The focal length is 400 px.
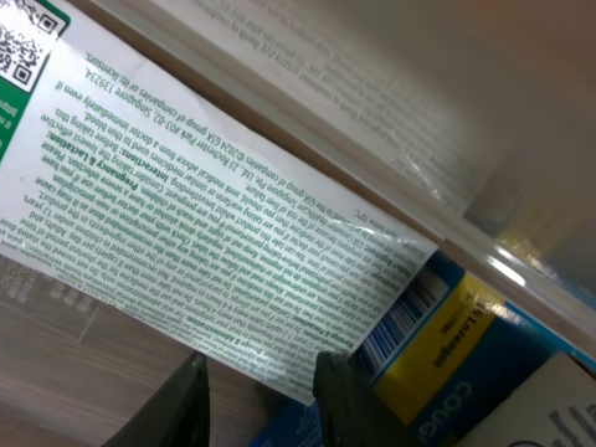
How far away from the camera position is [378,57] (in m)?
0.104

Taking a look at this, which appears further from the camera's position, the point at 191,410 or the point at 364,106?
the point at 364,106

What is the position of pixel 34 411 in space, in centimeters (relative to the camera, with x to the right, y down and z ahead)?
(-8.2, 5.9, 12.0)

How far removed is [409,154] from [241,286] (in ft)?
0.190

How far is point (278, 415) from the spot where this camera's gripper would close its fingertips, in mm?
42

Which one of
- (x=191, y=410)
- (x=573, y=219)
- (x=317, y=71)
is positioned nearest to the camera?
(x=191, y=410)

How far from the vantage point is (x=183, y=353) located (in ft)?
0.394

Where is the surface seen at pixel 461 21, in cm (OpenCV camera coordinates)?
(4.2, -5.2, 10.5)

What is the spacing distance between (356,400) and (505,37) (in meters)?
0.098

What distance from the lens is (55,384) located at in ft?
0.388

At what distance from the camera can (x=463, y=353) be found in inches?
3.51

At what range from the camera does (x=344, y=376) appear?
3.07 inches

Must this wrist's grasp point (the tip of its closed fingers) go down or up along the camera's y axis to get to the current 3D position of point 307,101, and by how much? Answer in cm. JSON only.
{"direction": "up", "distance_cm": 6.6}

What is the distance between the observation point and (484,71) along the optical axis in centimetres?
10.9

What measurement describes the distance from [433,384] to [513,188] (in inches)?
2.49

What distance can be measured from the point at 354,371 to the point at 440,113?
0.072m

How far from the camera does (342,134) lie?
10.8 cm

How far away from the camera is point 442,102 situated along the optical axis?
4.33 inches

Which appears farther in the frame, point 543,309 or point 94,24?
point 543,309

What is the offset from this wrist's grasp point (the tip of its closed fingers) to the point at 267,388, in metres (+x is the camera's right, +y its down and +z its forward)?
(-0.004, 0.016, 0.030)

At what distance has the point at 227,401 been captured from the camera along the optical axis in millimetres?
125

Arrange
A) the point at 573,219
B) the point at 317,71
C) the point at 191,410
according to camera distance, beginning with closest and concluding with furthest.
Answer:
1. the point at 191,410
2. the point at 317,71
3. the point at 573,219

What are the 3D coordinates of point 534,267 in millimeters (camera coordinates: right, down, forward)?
(73, 14, 128)

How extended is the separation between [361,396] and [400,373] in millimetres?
26

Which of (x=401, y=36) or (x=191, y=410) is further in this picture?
(x=401, y=36)

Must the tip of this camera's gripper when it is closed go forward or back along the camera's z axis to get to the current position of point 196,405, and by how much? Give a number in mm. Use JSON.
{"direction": "back", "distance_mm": 19}

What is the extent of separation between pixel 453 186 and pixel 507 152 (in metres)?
0.018
